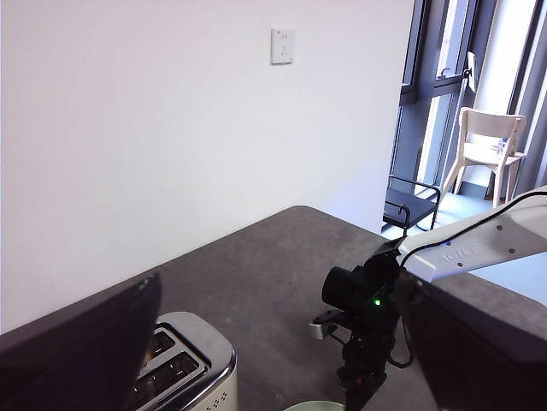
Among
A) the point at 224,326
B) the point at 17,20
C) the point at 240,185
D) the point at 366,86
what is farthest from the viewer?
the point at 366,86

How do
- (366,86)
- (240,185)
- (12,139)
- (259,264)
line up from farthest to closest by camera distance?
(366,86)
(240,185)
(259,264)
(12,139)

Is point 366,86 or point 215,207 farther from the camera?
point 366,86

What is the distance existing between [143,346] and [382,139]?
164.3 cm

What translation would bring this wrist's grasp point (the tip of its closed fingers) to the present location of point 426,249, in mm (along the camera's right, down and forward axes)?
(209, 35, 422)

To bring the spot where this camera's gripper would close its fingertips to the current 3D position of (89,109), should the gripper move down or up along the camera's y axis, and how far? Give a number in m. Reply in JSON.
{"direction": "up", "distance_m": 0.216}

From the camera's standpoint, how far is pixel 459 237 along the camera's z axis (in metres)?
0.526

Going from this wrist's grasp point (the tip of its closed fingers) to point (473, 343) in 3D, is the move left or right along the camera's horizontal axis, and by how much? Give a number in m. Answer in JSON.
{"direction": "right", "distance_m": 0.038}

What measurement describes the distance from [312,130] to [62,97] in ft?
2.490

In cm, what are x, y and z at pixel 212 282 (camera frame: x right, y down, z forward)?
(-16.2, 18.5, 93.1)

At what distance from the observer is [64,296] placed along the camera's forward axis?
838mm

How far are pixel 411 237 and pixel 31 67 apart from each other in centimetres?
69.6

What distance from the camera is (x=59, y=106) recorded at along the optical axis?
72.3cm

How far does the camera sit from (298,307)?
862 mm

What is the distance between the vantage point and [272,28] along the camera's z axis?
1.045 m

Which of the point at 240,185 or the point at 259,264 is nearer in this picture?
the point at 259,264

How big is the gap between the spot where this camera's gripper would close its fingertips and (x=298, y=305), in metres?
0.764

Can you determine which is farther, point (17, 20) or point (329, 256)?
point (329, 256)

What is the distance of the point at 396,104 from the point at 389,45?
0.835 ft

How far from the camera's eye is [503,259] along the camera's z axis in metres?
0.484

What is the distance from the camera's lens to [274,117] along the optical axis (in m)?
1.142

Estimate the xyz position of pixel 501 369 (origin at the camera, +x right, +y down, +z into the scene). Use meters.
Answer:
(0.037, 0.027, 0.066)

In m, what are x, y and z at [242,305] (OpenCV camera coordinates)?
(-0.084, 0.221, 0.865)

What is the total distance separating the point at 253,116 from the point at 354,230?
1.491 ft

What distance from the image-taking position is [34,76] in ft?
2.230

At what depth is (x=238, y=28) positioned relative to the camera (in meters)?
0.969

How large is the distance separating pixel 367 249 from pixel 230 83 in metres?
0.580
